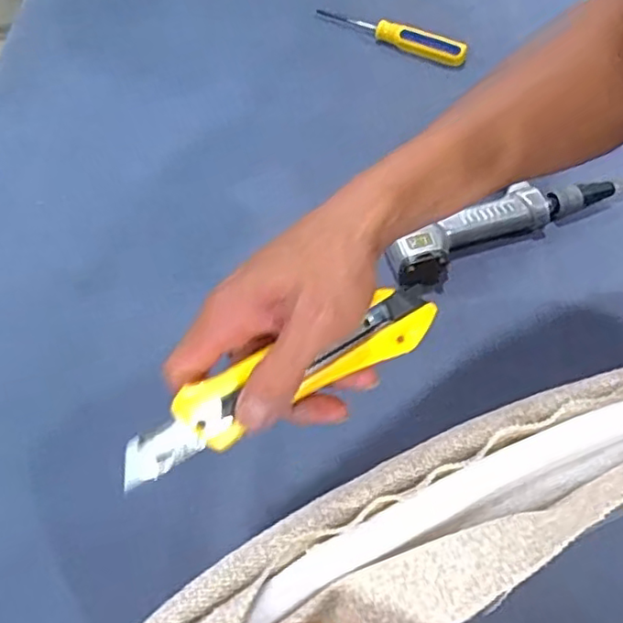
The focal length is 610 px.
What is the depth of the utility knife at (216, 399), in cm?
30.3
